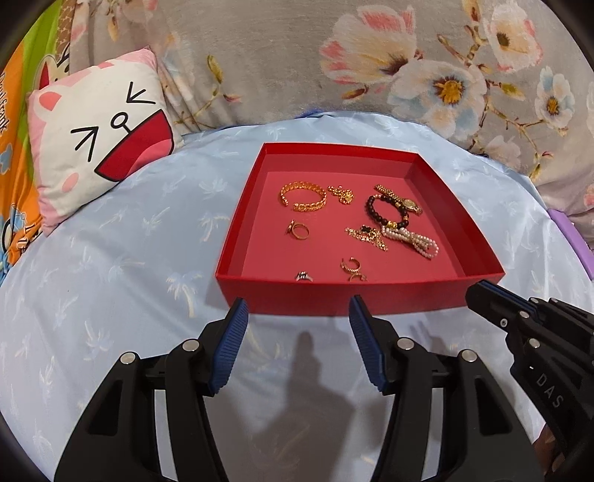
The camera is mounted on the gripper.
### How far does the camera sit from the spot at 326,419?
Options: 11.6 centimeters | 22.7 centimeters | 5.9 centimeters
11.6 centimeters

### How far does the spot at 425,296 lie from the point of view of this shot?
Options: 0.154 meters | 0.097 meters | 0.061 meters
0.154 meters

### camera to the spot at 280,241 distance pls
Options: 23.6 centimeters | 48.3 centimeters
23.6 centimeters

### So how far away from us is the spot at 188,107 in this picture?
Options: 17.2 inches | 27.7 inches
17.2 inches

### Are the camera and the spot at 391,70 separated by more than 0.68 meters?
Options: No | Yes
No

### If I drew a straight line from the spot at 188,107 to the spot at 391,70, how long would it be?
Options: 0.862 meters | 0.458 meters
0.458 meters

